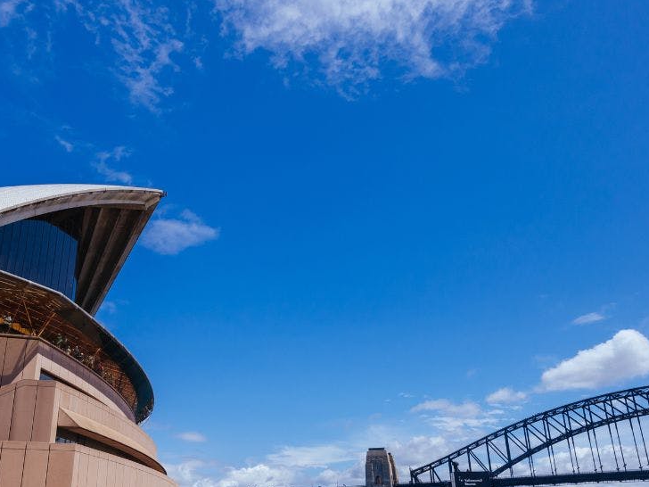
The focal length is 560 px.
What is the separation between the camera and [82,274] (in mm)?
55451

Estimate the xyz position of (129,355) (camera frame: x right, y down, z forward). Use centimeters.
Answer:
(-1514, 865, 4032)

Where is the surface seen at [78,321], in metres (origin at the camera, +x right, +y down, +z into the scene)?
(-16.20, 5.09, 33.90)

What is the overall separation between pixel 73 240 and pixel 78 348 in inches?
672

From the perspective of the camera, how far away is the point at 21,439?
897 inches

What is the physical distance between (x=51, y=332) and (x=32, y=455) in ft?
41.3

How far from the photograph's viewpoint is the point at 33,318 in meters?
32.2

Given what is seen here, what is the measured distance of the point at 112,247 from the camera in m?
54.6

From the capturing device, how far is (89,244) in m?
53.1

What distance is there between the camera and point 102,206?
48402 mm

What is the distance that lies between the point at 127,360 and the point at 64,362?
11.9 m

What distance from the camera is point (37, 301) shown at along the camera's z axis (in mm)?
30575

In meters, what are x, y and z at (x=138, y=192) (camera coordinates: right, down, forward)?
(-17.22, -4.53, 49.73)

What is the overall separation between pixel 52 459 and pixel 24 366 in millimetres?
6170

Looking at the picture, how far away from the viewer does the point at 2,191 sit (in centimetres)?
4230

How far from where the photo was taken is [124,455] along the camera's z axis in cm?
3579
